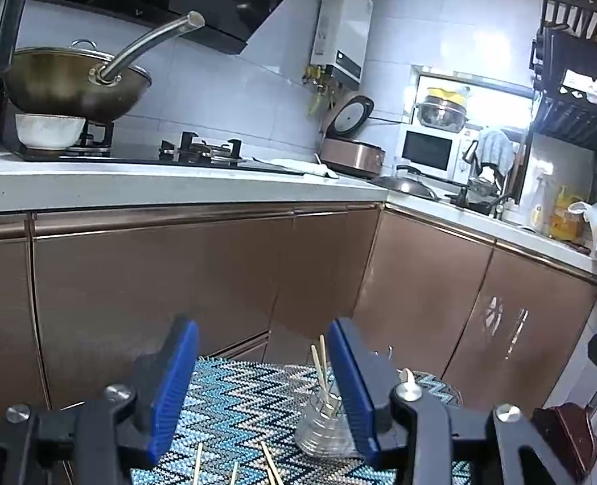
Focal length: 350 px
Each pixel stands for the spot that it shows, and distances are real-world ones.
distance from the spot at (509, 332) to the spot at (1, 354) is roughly 139.4 cm
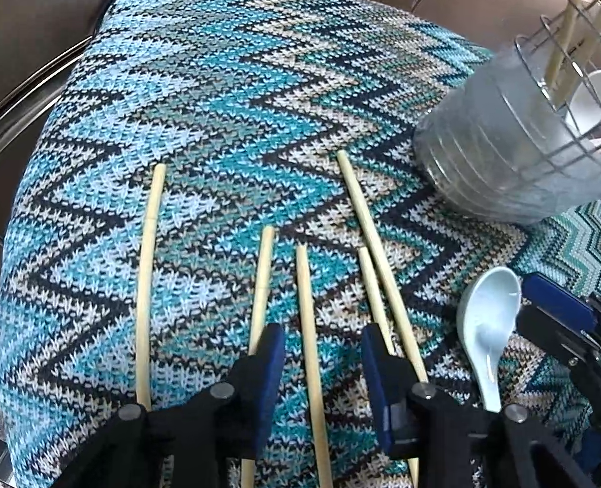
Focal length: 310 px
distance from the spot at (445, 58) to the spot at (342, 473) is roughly 32.6 cm
